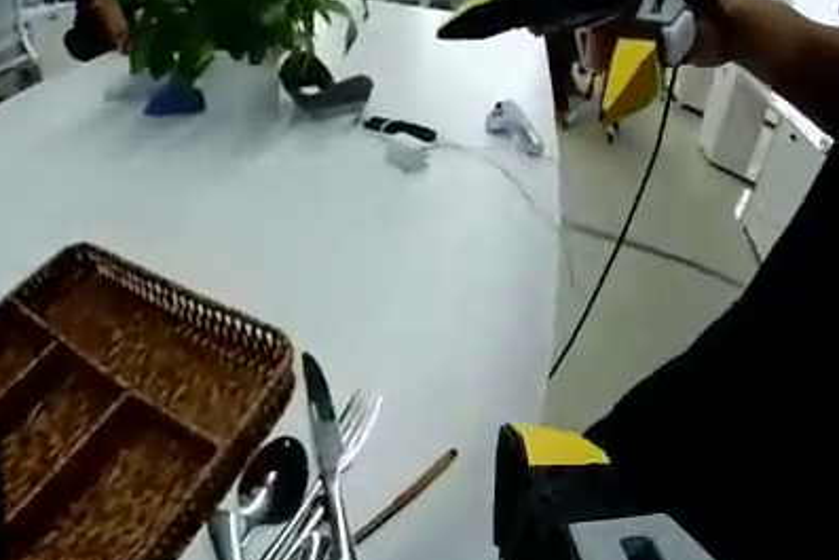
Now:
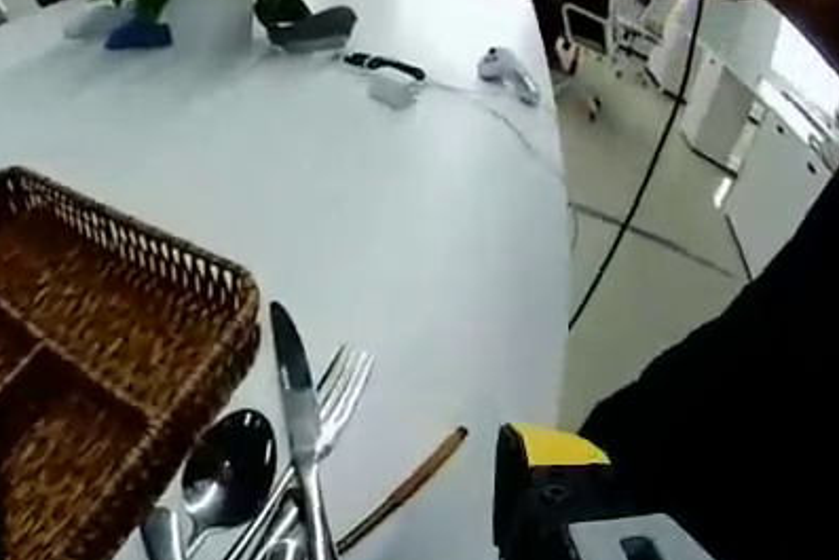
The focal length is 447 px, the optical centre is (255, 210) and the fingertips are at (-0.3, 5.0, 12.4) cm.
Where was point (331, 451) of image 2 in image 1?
[350, 468]
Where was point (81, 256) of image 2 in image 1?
[146, 318]
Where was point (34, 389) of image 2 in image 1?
[119, 426]
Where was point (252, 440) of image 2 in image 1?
[292, 460]
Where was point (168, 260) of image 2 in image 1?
[220, 323]
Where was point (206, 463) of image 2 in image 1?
[257, 477]
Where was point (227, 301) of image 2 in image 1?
[268, 354]
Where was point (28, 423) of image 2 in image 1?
[114, 453]
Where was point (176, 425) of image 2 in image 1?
[235, 450]
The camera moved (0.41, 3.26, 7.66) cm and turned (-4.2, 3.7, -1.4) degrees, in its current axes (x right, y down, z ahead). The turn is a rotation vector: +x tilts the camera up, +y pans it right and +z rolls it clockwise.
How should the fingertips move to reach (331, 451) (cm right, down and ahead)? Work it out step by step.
Match in image 1: (350, 468)
Lens distortion: too large to triangulate
Depth ≈ 21.8 cm
Right of the camera ≈ 4.2 cm
Down from the camera ≈ 13.3 cm
From the fingertips = (right, down, depth) - fingertips = (4.2, 13.3, 21.8) - (-0.3, 5.0, 12.4) = (4.5, 8.3, 9.4) cm
If I closed now, would that point be between the fingertips? no
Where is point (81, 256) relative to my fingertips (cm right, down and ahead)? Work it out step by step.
Match in image 1: (146, 318)
Lens distortion: too large to triangulate
Depth ≈ 32.4 cm
Right of the camera ≈ -13.4 cm
Down from the camera ≈ 3.5 cm
From the fingertips = (right, down, depth) - fingertips = (-13.4, 3.5, 32.4) - (-0.3, 5.0, 12.4) = (-13.1, -1.5, 20.0) cm
If I closed now, would that point be between the fingertips? no
